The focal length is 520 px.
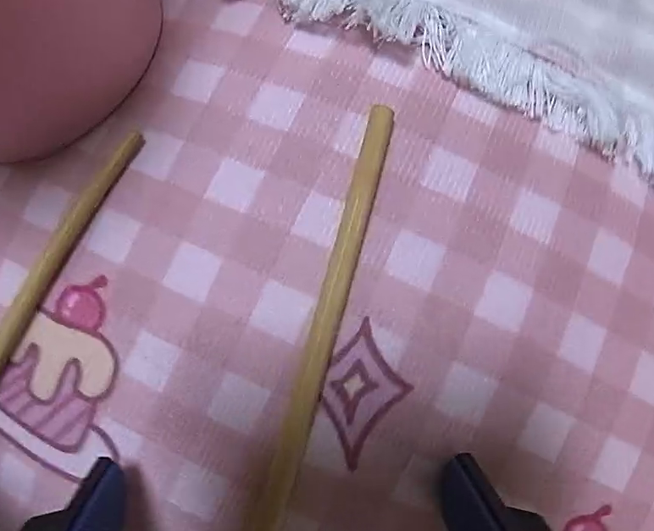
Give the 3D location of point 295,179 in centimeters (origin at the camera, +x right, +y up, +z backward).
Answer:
(-0.7, 2.1, -12.6)

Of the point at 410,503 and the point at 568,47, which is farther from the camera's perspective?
the point at 568,47

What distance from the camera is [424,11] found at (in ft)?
0.431

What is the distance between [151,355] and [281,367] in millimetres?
31

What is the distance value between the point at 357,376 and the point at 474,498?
3.8 centimetres

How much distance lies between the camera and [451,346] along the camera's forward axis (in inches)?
4.65

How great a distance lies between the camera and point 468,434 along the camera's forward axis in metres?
0.114

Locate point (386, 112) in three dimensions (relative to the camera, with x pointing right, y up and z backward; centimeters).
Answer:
(1.5, 3.9, -12.7)

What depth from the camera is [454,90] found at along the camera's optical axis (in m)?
0.130

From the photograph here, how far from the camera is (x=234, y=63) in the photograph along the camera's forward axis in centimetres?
13.2

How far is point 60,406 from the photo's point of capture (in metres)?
0.115

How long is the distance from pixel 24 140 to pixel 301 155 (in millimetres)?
70

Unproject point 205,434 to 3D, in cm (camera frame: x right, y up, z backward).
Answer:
(-2.8, -3.9, -11.4)

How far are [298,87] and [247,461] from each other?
0.093 m

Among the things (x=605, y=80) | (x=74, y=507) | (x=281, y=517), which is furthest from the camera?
(x=605, y=80)

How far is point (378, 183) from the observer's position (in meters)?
0.124

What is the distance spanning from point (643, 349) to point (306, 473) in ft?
0.302

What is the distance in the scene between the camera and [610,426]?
11.4cm

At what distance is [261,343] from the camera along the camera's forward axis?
0.118 metres

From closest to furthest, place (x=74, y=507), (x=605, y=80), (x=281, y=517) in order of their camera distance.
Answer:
(x=74, y=507) → (x=281, y=517) → (x=605, y=80)

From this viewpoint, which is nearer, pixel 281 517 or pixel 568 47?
pixel 281 517

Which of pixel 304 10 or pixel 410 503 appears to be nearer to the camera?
pixel 410 503

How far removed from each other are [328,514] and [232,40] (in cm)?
12.4
